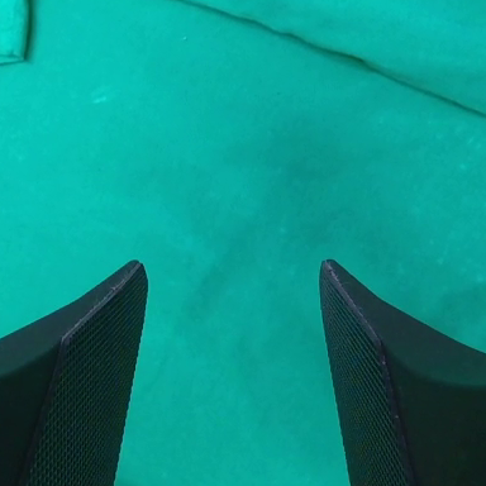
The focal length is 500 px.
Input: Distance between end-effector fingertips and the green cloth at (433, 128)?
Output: Approx. 14.0 cm
